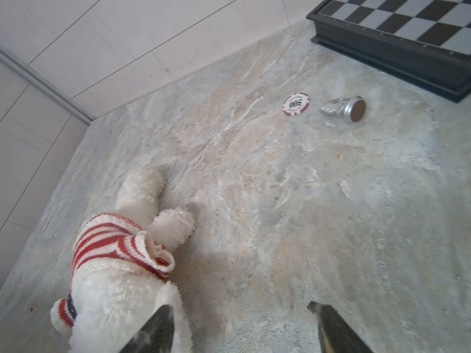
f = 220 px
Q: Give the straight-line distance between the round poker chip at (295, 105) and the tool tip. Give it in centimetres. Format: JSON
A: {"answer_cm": 30.5}
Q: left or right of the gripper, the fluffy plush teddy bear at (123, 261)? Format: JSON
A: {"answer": "left"}
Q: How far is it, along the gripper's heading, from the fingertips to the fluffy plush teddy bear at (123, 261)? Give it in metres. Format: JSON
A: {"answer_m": 0.119}
